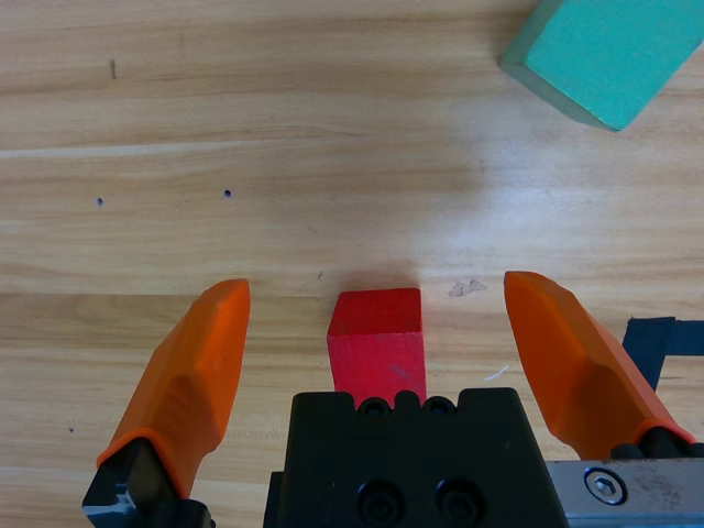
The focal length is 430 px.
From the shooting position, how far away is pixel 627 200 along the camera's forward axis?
18.3 cm

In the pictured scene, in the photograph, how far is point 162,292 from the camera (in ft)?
0.757

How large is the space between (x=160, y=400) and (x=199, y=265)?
0.144 metres

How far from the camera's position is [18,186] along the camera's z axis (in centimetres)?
21.5

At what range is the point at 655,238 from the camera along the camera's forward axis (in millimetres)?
188

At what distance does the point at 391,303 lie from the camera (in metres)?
0.201

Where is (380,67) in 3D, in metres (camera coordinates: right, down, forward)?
(0.012, -0.081, 0.174)

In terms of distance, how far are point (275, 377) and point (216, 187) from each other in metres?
0.110

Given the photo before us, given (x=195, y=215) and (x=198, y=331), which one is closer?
(x=198, y=331)

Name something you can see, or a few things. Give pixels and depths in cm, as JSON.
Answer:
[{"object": "red cube", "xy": [376, 344], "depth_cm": 17.9}]

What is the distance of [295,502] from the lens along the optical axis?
6.2 cm

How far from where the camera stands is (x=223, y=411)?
0.349 feet

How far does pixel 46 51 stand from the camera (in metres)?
0.187

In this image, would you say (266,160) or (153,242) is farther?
(153,242)

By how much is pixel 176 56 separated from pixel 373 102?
0.281 ft

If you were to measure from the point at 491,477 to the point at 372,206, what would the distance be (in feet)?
0.481

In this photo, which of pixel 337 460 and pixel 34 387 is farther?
pixel 34 387

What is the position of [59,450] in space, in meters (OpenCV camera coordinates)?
(-0.199, 0.126, 0.293)
